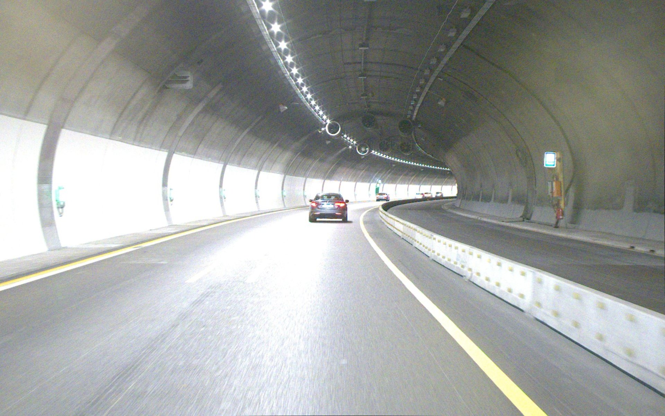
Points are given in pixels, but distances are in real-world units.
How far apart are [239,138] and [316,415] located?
188 feet

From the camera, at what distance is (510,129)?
64256 millimetres

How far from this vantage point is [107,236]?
3438 centimetres

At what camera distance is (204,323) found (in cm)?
1344

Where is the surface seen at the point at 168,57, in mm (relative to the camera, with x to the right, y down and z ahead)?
(-4783, -4299, 35147)

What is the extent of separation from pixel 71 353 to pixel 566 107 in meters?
37.8

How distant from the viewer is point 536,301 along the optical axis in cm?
1448

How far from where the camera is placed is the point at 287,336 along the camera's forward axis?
40.0 ft

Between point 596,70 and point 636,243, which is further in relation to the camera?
point 596,70

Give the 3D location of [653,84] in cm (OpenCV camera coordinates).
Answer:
(916, -336, 3367)

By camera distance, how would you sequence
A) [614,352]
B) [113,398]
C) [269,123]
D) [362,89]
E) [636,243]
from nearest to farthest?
[113,398] → [614,352] → [636,243] → [269,123] → [362,89]

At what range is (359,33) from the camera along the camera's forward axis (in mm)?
50201

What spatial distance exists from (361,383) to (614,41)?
26331mm

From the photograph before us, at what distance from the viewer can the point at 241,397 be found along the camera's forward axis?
8.67 m

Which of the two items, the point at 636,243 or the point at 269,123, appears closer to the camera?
the point at 636,243

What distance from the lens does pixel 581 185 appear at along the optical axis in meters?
48.7

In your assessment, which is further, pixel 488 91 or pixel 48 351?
pixel 488 91

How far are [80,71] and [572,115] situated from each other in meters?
24.3

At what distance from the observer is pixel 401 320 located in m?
13.8

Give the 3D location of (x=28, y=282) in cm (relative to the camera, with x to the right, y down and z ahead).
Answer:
(-486, 126, 1910)

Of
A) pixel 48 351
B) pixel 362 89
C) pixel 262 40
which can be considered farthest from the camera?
pixel 362 89

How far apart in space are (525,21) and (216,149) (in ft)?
78.2

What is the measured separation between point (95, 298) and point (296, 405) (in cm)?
877
